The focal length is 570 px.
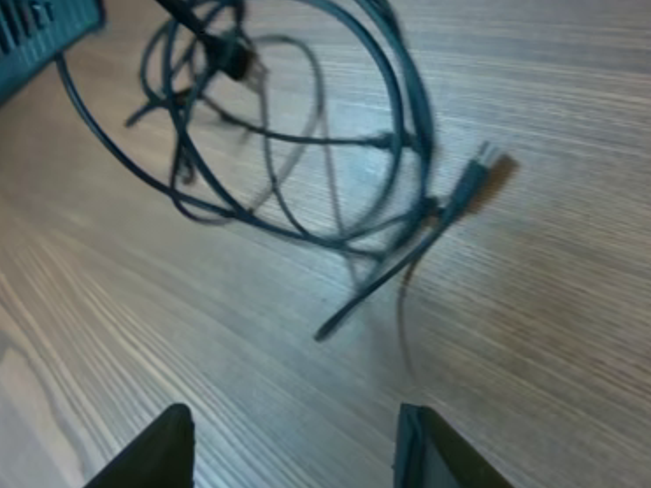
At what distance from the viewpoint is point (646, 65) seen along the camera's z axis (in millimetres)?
295

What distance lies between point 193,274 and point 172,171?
0.356 feet

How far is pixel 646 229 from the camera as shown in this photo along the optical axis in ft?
0.905

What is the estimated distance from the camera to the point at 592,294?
0.924 ft

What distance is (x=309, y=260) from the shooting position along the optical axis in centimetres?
38.6

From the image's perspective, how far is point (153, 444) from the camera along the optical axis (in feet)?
0.248

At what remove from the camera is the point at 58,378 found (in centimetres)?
51.8

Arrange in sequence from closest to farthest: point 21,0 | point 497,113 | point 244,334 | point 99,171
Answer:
point 21,0
point 497,113
point 244,334
point 99,171

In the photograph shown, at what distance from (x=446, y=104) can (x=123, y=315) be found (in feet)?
1.048

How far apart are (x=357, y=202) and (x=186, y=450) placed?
0.298 meters

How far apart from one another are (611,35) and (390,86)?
136 millimetres

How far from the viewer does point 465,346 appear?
0.310 meters

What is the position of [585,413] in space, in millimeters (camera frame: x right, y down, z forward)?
(120, 78, 270)

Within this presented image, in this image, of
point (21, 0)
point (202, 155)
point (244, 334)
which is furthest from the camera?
point (202, 155)

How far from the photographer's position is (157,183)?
505 millimetres

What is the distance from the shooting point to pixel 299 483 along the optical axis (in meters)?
0.345

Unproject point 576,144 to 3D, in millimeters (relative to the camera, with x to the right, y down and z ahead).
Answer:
(133, -53, 305)

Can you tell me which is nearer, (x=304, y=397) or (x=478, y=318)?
(x=478, y=318)

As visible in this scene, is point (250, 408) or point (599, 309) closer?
point (599, 309)

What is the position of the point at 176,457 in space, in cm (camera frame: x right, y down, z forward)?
(-2.1, 3.0, 8.1)

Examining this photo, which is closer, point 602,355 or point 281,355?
point 602,355

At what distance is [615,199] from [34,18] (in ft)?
0.887

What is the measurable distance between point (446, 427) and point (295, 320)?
11.79 inches
